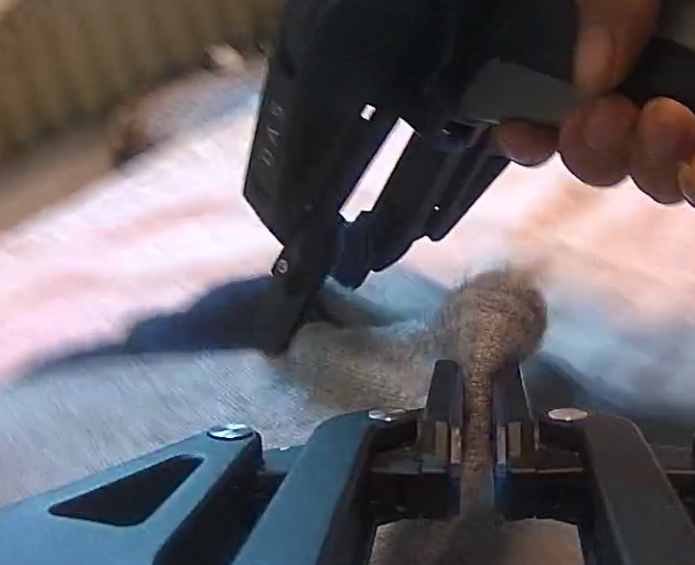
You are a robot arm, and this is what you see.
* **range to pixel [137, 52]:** 1458 millimeters
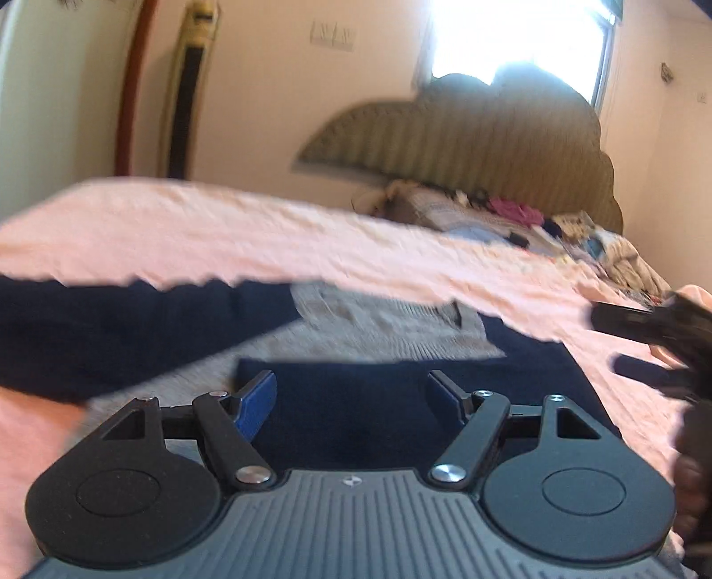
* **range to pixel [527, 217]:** 1267 millimeters
